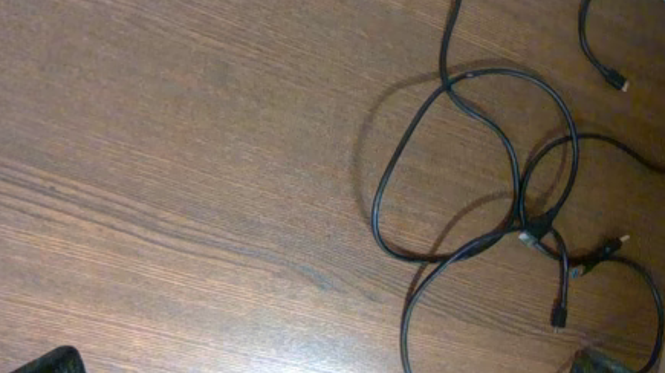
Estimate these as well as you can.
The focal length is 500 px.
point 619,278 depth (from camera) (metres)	0.56
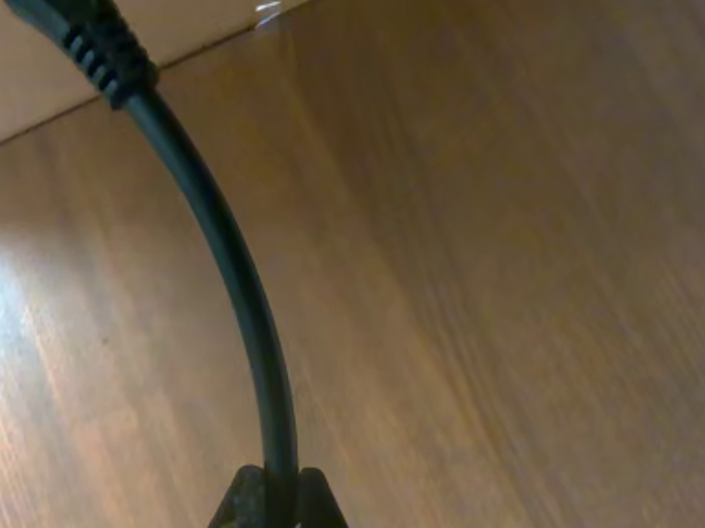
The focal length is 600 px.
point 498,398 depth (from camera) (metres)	0.48
